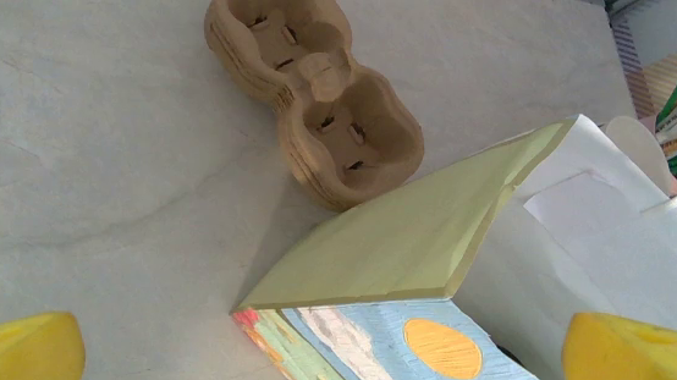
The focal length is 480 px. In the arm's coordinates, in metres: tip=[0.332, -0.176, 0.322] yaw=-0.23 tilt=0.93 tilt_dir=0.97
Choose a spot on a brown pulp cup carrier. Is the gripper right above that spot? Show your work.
Brown pulp cup carrier: pixel (275, 27)
Going straight down, the gripper lands at: (140, 349)
Error right in the image: about 0.076 m
Error up in the image: about 0.267 m
Image right, in the arm's axes = (cos(yaw), sin(yaw)) = (cos(-0.23), sin(-0.23)) = (0.974, -0.228)
Image up, in the arm's axes = (-sin(yaw), cos(yaw)) = (0.228, 0.974)
Move = error right * image right + error up * image up = 0.076 * (0.974, -0.228) + 0.267 * (0.228, 0.974) = (0.135, 0.243) m
New position = tip + move = (0.332, -0.176) + (0.135, 0.243) = (0.467, 0.067) m
Distance to move = sqrt(0.135^2 + 0.243^2) = 0.278 m
Lined up (within 0.02 m)? 0.278 >= 0.02, so no
